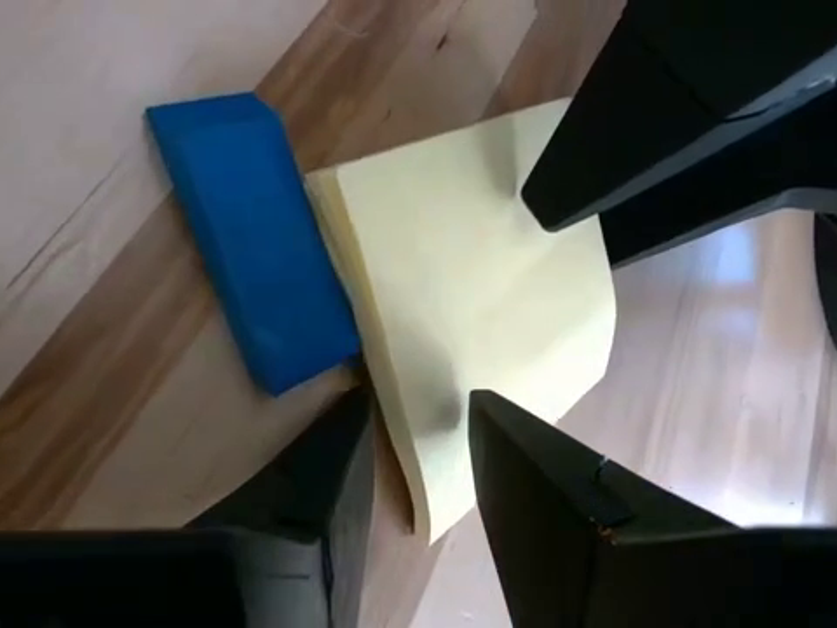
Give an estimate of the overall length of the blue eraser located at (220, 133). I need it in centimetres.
4.6 cm.
